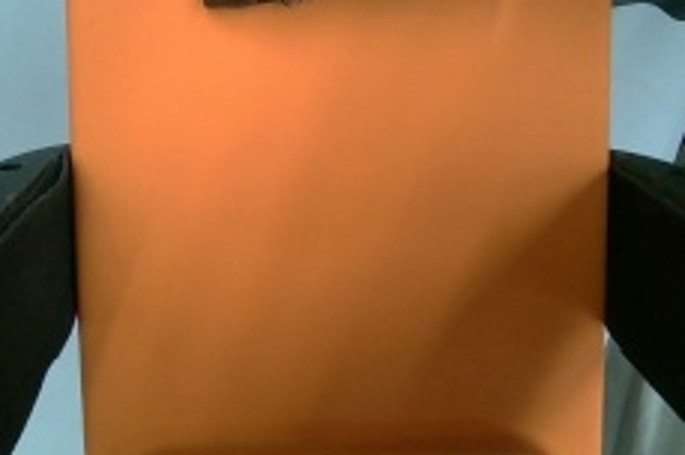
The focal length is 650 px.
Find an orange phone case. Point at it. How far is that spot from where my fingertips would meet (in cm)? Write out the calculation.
Where the fingertips would meet: at (351, 197), depth ≈ 11.2 cm
Orange phone case: at (339, 148), depth ≈ 8.3 cm
Ahead = object depth - fingertip depth = 8.3 - 11.2 = -2.9 cm
Right of the fingertips ≈ -0.4 cm
Down from the fingertips ≈ -0.7 cm
Total distance = sqrt(ahead^2 + right^2 + down^2) = sqrt((-2.9)^2 + (-0.4)^2 + (-0.7)^2) = 3.0 cm
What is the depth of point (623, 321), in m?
0.083
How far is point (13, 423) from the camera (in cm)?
7.2
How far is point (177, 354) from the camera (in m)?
0.085
